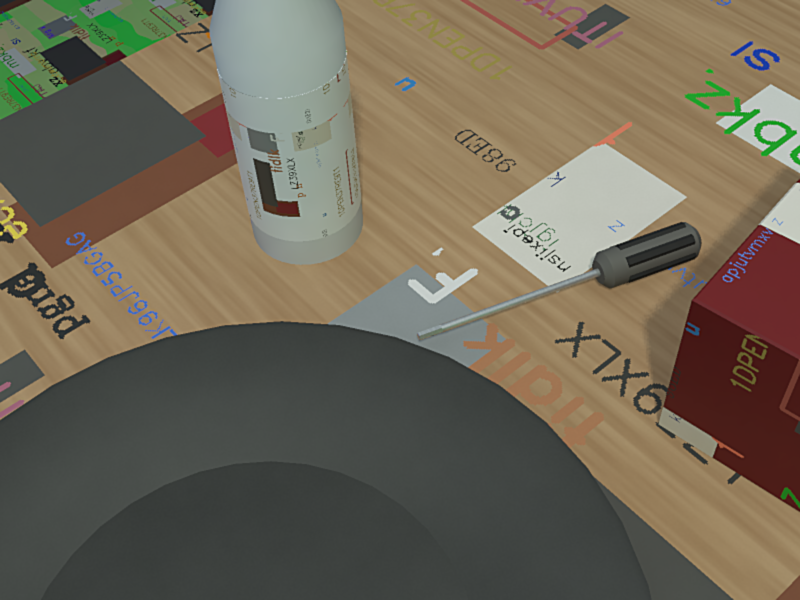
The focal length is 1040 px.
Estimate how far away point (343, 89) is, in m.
0.401
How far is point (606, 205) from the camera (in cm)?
47.0
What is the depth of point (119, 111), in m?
0.528
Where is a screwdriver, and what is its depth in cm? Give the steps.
Location: (609, 268)
Opposite edges: (417, 336), (700, 236)
Span in the image = √((700 - 417)² + (336 - 236)²) = 300 px
Actual span ≈ 12.7 cm
Depth = focal length · actual span / span in the image = 1040 · 12.7 / 300 = 44.0 cm
